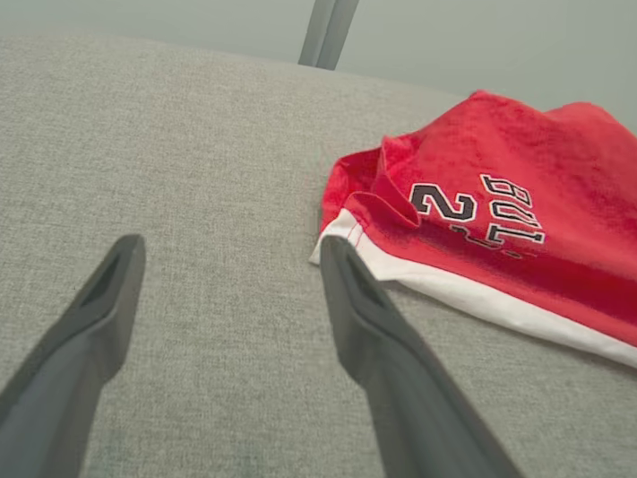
From this vantage point, how far off is the surface at (313,283)? -> around 21.0 centimetres
Give me the depth of the surface at (370,165). -> around 26.1 centimetres
Which of the surface at (419,46) and the surface at (510,316) is at the front, depth-wise? -> the surface at (510,316)
How far is the surface at (313,283) to the surface at (142,218)? -> around 8.8 centimetres
Next: the surface at (92,188) or the surface at (135,419), which is closer to the camera? -> the surface at (135,419)
